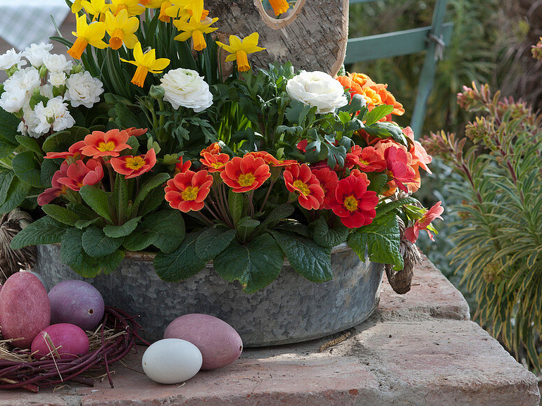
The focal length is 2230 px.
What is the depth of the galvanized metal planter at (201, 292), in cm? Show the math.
Edge pixels: (41, 277), (384, 275)
Actual span: about 27.4 cm
Span in the image = sqrt((384 - 41)^2 + (277 - 275)^2) = 343 px
Depth = focal length * actual span / span in the image = 2230 * 27.4 / 343 = 178.1 cm
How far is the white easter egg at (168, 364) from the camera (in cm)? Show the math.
Edge pixels: (141, 361), (202, 361)
Actual span: about 4.7 cm
Span in the image = 202 - 141 = 61 px
Depth = focal length * actual span / span in the image = 2230 * 4.7 / 61 = 171.8 cm
